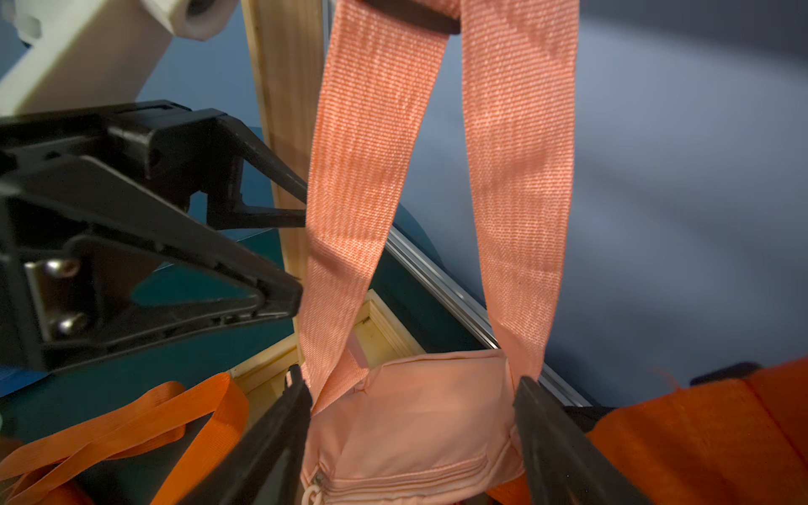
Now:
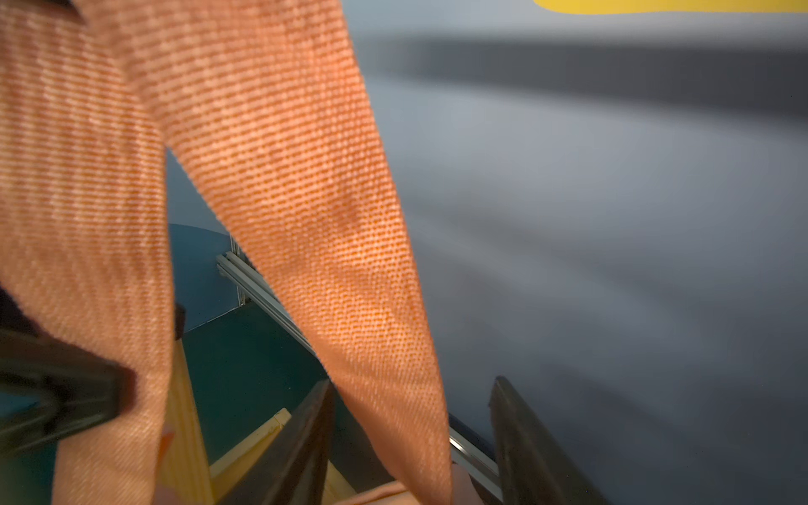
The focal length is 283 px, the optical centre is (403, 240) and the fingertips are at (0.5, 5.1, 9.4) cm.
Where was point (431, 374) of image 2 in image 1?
[557, 265]
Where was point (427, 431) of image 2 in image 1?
[540, 301]
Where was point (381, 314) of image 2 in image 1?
[536, 224]
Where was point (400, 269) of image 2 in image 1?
[560, 198]
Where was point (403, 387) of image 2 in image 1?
[533, 271]
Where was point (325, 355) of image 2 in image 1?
[485, 245]
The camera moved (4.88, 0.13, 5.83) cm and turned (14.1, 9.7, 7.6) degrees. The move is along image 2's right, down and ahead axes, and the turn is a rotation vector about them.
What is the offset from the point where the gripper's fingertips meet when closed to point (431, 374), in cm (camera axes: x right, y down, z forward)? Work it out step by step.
Same point in image 1: (557, 265)
Lens distortion: small
Without the rotation = (557, 265) rotated by (-14.1, -9.7, -7.6) degrees = (511, 316)
Disparity in x = 511 - 431 = 80 px
Pixels from centre = 511 - 403 = 108 px
Depth = (focal length × move right - pixels from centre × move ahead) / disparity = (283 × 4.88 - 108 × 5.83) / 80 = (1381.04 - 629.64) / 80 = 751.4 / 80 = 9.4 cm
Right of the camera ≈ 0.9 cm
Down from the camera ≈ 4.1 cm
From the fingertips = (right, down, depth) - fingertips = (0.9, 4.1, 9.4) - (0.5, 5.1, 9.4) = (0.4, -1.0, 0.0) cm
Would closing now pinch that exact spot? yes
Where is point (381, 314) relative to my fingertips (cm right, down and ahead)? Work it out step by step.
Same point in image 1: (536, 224)
Lens distortion: small
Without the rotation = (536, 224) rotated by (-14.1, -9.7, -7.6) degrees = (484, 279)
Disparity in x = 484 - 381 = 103 px
Pixels from centre = 484 - 403 = 81 px
Depth = (focal length × move right - pixels from centre × move ahead) / disparity = (283 × 4.88 - 81 × 5.83) / 103 = (1381.04 - 472.23) / 103 = 908.81 / 103 = 8.8 cm
Right of the camera ≈ -0.7 cm
Down from the camera ≈ 2.1 cm
From the fingertips = (right, down, depth) - fingertips = (-0.7, 2.1, 8.8) - (0.5, 5.1, 9.4) = (-1.2, -3.0, -0.6) cm
Would closing now pinch that exact spot? no
